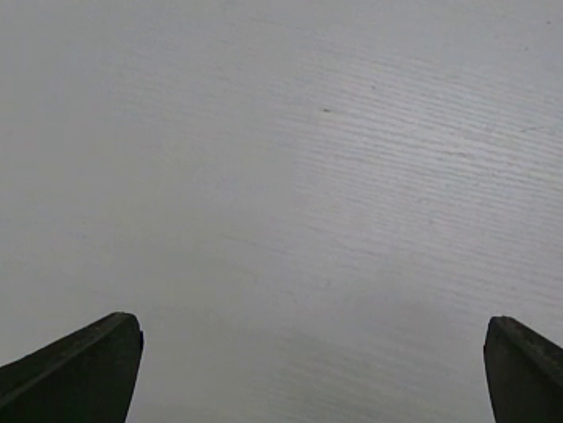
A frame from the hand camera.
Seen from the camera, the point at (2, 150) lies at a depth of 33 centimetres.
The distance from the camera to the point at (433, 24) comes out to 31 centimetres.
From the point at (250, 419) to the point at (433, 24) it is 21 centimetres.
